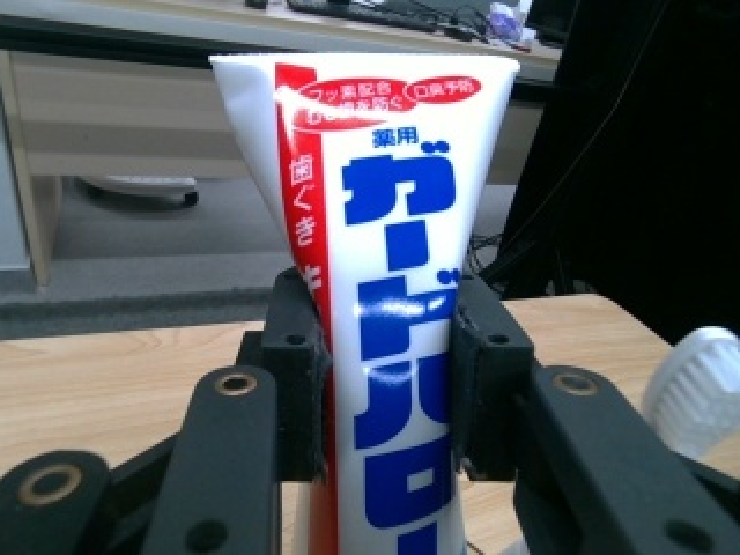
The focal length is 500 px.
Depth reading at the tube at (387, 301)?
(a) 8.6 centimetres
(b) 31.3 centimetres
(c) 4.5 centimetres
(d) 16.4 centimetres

a

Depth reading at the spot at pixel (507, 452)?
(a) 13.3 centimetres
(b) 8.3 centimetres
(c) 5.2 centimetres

b

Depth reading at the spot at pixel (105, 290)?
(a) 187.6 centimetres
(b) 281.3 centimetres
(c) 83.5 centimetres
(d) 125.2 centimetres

d

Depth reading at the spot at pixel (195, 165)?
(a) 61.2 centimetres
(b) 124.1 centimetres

b

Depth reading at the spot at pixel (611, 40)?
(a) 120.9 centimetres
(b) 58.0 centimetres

a

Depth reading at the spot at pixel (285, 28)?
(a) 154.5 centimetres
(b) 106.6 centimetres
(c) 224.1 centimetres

b

